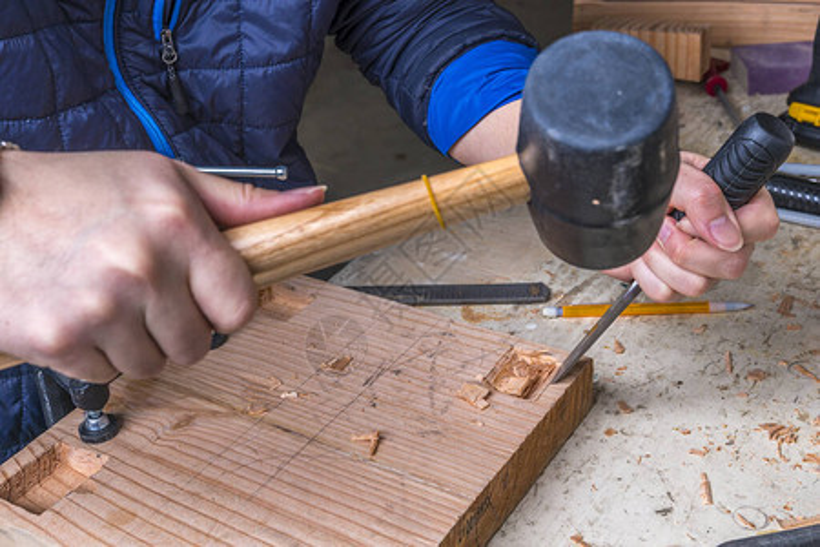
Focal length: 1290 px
The distance between the lens and the mallet black head is 63.8 centimeters.
The distance between the lens and the black handled tool seen at x=735, y=185 is 81.6 centimeters.
A gripper closing on the mallet black head needs an opening of about 8.0 centimeters.
A grasp on the black handled tool seen at x=735, y=185 requires a jaw opening of about 3.0 centimeters.
Taking its longest dimension, the mallet black head measures about 11.9 centimeters.
